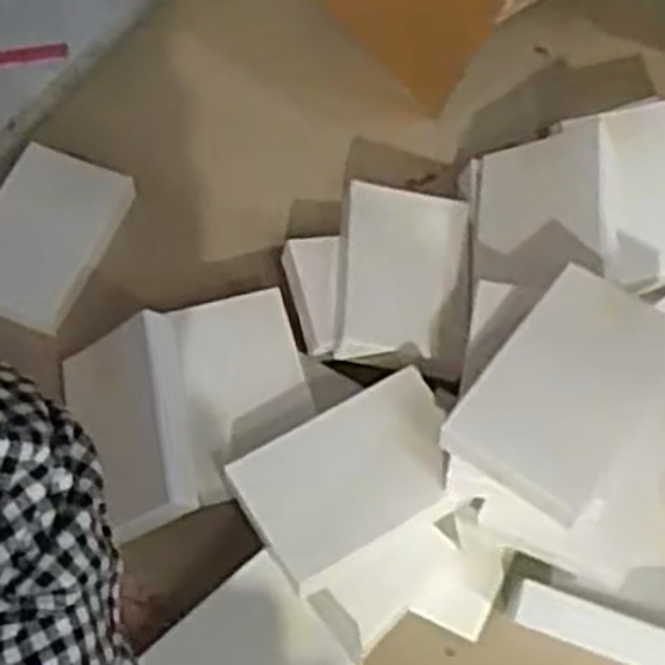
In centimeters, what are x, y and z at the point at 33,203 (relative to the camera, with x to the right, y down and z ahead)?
(-17.9, -7.7, 65.4)

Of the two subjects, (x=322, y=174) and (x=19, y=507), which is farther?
(x=322, y=174)

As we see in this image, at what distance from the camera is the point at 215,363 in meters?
0.60

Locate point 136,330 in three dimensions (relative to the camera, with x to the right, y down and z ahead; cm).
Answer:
(-10.5, -0.1, 58.7)

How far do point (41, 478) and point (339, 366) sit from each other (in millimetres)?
279

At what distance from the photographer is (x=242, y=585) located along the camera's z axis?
52.7 cm

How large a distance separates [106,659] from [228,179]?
39.2cm

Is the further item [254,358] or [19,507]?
[254,358]

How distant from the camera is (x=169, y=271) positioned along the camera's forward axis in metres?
0.68

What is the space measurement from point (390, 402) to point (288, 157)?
0.762ft

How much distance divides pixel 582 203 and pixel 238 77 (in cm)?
26.2

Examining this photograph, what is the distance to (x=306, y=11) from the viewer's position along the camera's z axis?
76.8 cm

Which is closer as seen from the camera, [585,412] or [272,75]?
[585,412]

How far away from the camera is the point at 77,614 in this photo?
37.7cm

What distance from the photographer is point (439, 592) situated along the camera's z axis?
55.0 cm

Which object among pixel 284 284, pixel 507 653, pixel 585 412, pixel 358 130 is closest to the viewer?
pixel 585 412

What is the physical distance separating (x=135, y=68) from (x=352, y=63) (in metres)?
0.15

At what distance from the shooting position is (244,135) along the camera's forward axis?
2.400 ft

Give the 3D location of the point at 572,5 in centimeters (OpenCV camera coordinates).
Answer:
(17.3, -23.7, 82.2)

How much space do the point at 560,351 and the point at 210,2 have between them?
1.321 ft

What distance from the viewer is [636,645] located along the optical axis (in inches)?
20.07

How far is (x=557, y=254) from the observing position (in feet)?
1.91

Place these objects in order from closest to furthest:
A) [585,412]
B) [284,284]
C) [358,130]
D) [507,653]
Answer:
[585,412]
[507,653]
[284,284]
[358,130]
